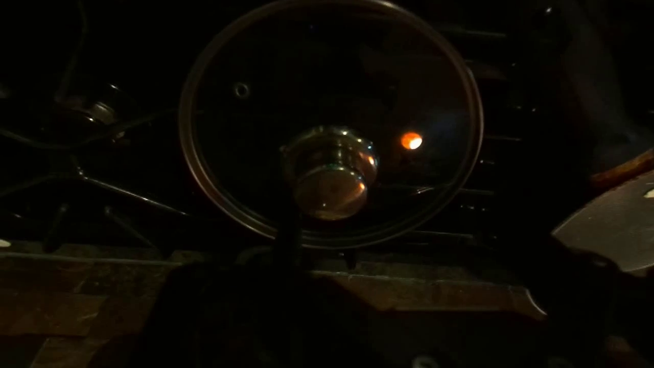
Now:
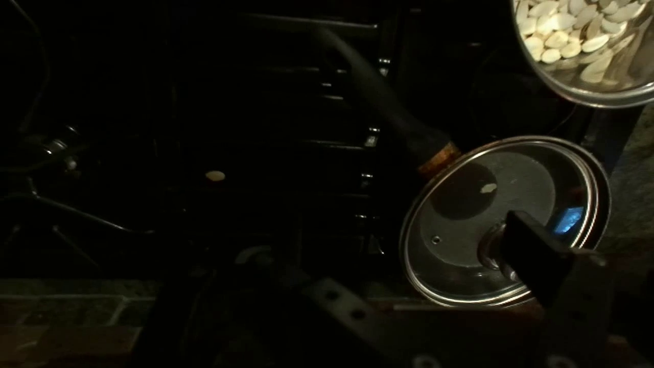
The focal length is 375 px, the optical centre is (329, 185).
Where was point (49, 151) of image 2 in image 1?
[91, 119]
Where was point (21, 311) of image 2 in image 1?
[77, 277]
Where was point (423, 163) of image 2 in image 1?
[601, 173]
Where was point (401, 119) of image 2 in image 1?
[600, 118]
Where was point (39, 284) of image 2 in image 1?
[92, 248]
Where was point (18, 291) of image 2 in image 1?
[72, 253]
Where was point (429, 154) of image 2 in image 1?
[615, 163]
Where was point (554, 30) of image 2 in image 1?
out of view
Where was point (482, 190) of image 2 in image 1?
[649, 196]
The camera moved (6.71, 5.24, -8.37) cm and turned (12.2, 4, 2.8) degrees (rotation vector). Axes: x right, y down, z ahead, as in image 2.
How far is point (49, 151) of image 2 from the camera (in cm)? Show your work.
Same point in image 1: (91, 119)
Lens distortion: small
With the camera's turn undone = (91, 119) rotated by (-12.2, -4, -2.8) degrees = (54, 211)
Disparity in y = 211 − 151 = 60 px
Pixels from centre = 211 − 185 = 26 px
Depth = (focal length × move down − pixels from centre × move ahead) ÷ disparity = (375 × 5.24 − 26 × (-8.37)) ÷ 60 = (1965 − (-217.62)) ÷ 60 = 2182.62 ÷ 60 = 36.4 cm
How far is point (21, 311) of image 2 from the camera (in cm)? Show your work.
Same point in image 1: (77, 277)
Lens distortion: small
With the camera's turn undone = (77, 277) rotated by (-12.2, -4, -2.8) degrees = (20, 391)
Disparity in y = 391 − 311 = 80 px
Pixels from centre = 391 − 185 = 206 px
Depth = (focal length × move down − pixels from centre × move ahead) ÷ disparity = (375 × 5.24 − 206 × (-8.37)) ÷ 80 = (1965 − (-1724.22)) ÷ 80 = 3689.22 ÷ 80 = 46.1 cm
